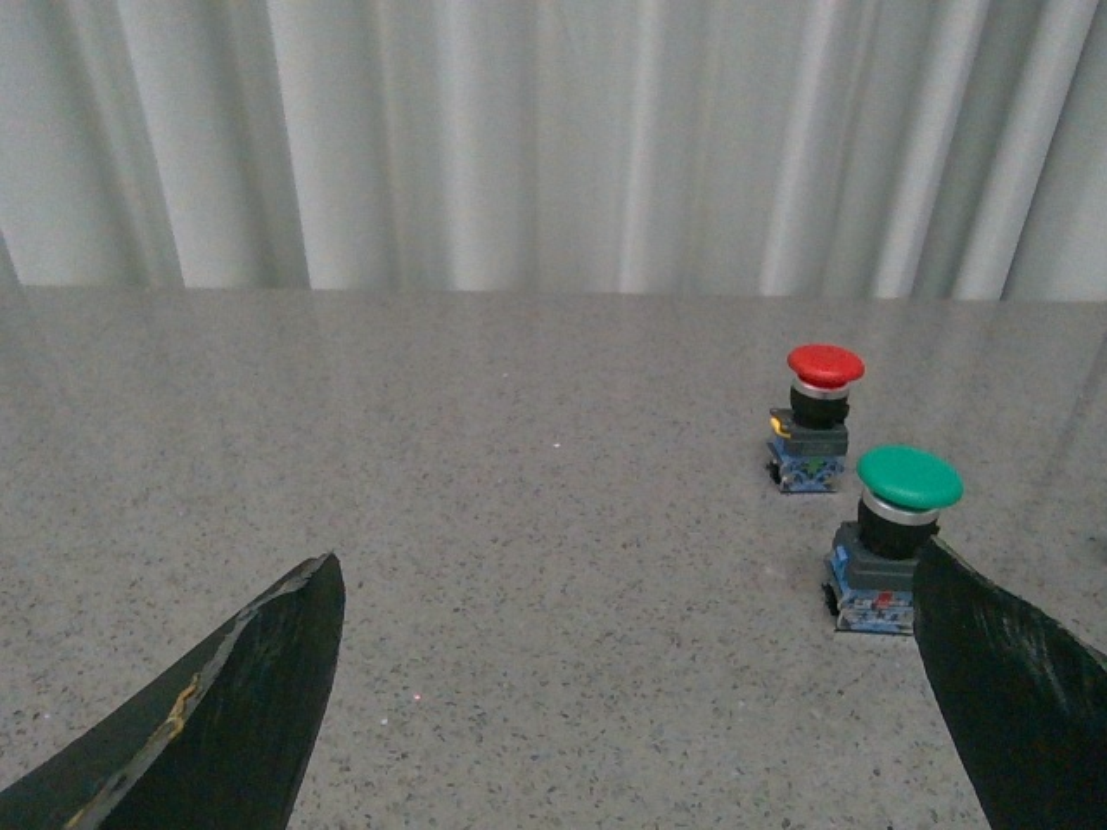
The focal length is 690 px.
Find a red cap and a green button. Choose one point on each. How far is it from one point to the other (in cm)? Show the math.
Red cap: at (820, 363), depth ≈ 35.5 cm
Green button: at (905, 476), depth ≈ 26.7 cm
Difference in the image plane ≈ 5.2 cm
Depth difference = 35.5 - 26.7 = 8.8 cm
Distance = √(difference in the image plane² + depth difference²) = √(5.2² + 8.8²) = 10.2 cm
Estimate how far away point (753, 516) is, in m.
0.368
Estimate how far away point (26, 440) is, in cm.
42.4
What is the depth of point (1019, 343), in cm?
58.5
